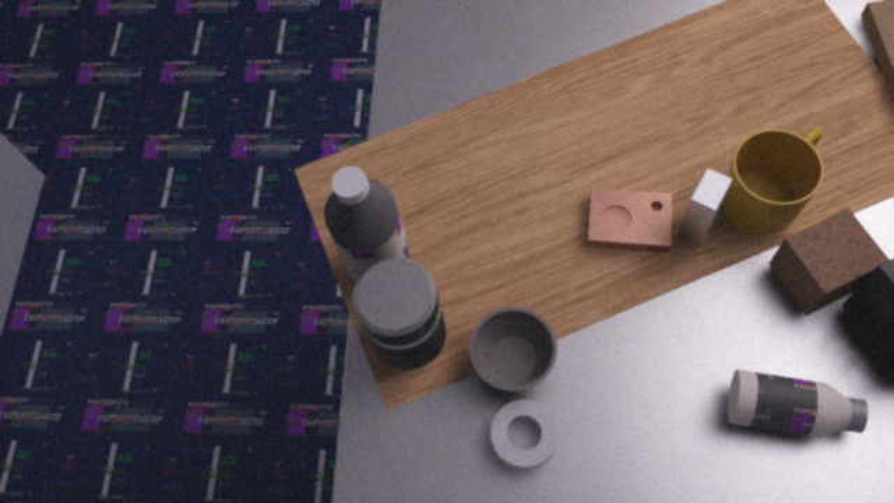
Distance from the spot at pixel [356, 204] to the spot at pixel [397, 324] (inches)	4 inches
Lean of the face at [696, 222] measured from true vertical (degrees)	0 deg
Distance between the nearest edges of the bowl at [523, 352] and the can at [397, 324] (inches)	1 inch
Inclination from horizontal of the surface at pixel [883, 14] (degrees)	0 deg
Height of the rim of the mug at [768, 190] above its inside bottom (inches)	3 inches
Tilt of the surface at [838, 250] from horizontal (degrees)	0 deg
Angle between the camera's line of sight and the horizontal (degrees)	65 deg
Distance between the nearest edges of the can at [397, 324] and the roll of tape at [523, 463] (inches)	3 inches
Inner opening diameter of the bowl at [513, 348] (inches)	3 inches
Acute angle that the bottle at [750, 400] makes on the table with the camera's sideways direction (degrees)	11 deg
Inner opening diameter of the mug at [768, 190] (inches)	3 inches
